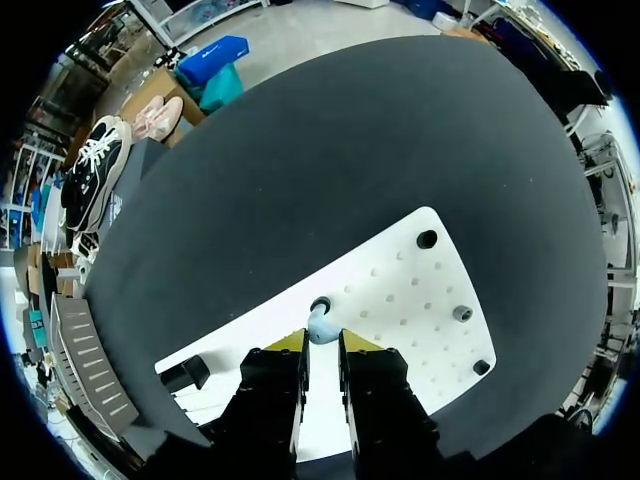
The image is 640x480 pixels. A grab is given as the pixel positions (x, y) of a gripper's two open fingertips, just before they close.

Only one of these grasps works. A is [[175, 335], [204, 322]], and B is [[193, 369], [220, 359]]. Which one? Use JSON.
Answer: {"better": "B", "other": "misses"}

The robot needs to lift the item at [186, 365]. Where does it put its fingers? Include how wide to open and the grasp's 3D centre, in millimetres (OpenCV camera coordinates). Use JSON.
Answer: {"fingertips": [[183, 336], [226, 393]], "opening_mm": 57, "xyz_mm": [-96, 91, 129]}

